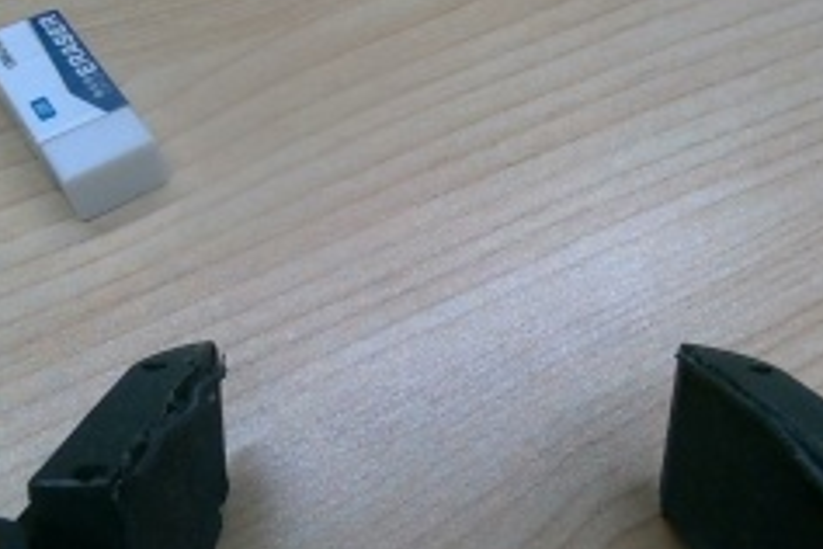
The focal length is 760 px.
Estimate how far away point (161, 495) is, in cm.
7.4
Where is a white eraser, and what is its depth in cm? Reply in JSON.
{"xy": [92, 137], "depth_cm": 12.6}
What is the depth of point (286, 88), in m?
0.148
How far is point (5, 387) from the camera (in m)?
0.115
